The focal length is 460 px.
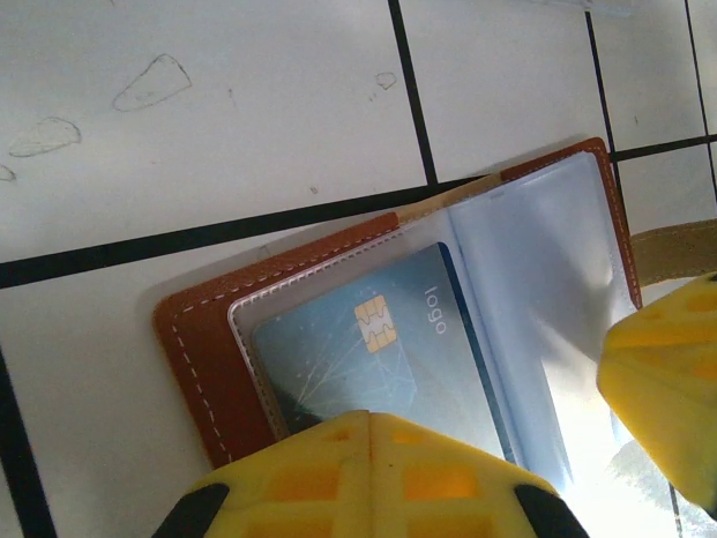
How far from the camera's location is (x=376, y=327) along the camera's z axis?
0.100 m

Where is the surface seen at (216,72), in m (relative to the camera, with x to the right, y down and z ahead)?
(-0.028, -0.039, 0.091)

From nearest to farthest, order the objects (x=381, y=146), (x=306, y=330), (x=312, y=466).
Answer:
(x=312, y=466), (x=306, y=330), (x=381, y=146)

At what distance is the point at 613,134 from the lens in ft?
0.586

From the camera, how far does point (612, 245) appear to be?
0.155 m

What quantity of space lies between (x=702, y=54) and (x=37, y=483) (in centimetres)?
31.6

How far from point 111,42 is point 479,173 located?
0.314ft

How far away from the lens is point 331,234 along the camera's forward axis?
10.1 cm

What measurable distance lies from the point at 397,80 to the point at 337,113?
0.022 meters

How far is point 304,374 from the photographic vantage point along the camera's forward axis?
9.1 centimetres

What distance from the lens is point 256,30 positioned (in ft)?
0.317

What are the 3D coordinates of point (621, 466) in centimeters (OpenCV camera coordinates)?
(9.7, 7.3, 16.7)

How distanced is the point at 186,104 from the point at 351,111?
39 mm

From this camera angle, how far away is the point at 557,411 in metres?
0.133

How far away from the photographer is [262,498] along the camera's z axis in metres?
0.062

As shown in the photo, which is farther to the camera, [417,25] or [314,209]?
[417,25]

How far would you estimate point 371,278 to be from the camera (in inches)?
3.95

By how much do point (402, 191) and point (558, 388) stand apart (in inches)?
2.95

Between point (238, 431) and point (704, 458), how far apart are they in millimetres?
103

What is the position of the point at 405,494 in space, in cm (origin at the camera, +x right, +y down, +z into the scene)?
(0.7, 3.2, 6.4)

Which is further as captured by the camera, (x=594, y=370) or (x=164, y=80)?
(x=594, y=370)

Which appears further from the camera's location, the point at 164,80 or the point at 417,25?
the point at 417,25

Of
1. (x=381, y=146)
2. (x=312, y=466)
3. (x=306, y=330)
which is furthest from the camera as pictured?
(x=381, y=146)
